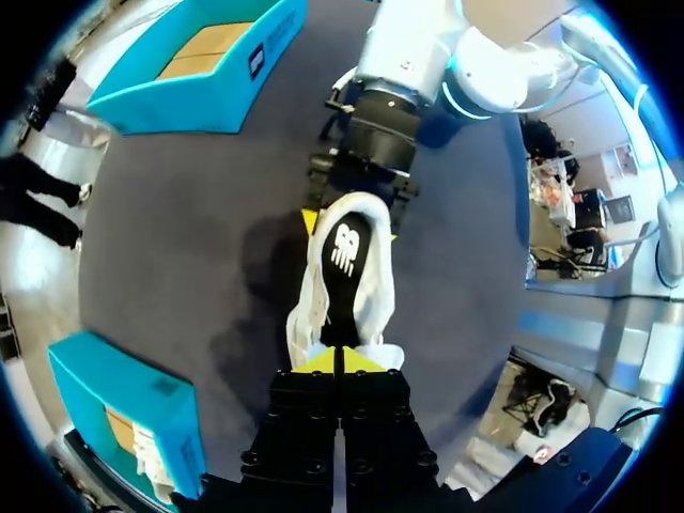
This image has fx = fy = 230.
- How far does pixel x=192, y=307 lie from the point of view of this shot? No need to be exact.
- Somewhere near 0.28 metres.
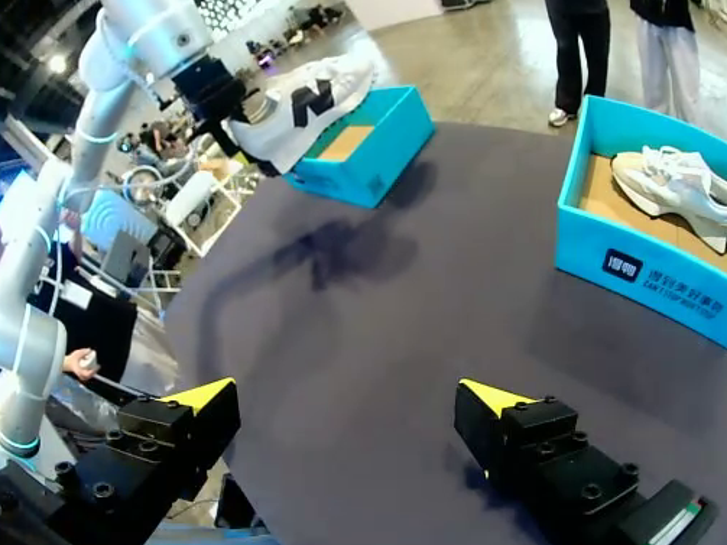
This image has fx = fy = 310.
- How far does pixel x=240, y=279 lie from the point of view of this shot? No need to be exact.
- Somewhere near 0.79 metres.
